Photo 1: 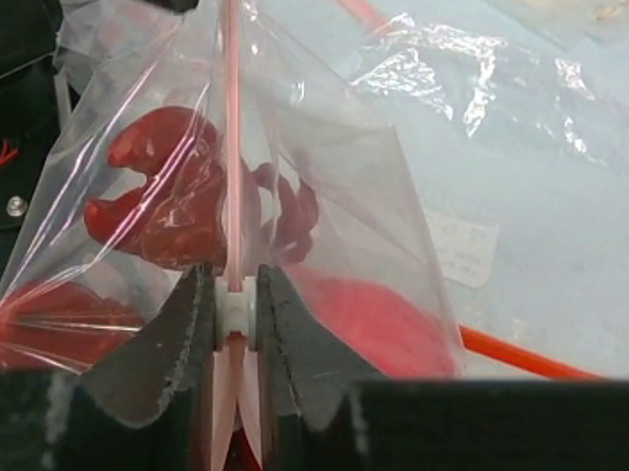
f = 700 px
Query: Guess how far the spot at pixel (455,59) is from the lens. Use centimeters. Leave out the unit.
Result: 58.1
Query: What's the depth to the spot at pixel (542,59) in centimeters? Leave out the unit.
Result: 59.9
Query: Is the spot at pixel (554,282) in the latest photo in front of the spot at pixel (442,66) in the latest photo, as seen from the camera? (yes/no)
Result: Yes
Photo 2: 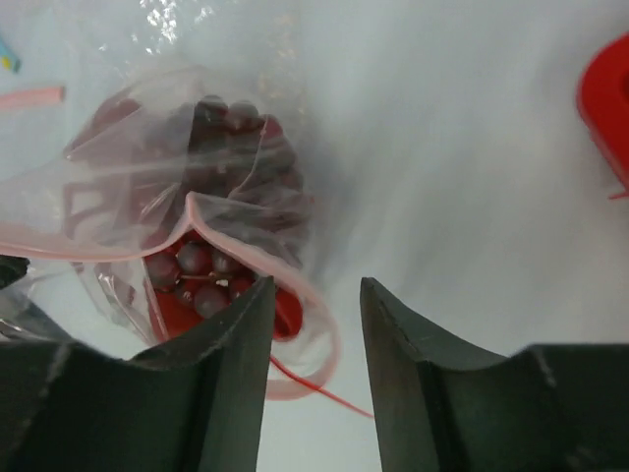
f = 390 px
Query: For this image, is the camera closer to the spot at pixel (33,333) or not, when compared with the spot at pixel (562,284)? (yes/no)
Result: No
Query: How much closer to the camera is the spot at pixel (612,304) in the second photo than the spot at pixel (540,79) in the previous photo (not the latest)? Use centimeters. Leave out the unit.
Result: 37.1
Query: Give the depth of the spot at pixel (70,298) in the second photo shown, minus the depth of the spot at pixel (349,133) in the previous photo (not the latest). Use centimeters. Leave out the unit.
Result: -8.8
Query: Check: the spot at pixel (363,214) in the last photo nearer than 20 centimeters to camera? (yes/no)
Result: No
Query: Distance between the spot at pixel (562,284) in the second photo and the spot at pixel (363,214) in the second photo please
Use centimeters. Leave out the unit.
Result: 13.2
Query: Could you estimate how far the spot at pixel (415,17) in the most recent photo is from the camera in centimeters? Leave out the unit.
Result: 26.2
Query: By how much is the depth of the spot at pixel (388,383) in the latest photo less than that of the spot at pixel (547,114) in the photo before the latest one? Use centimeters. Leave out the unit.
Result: 45.6
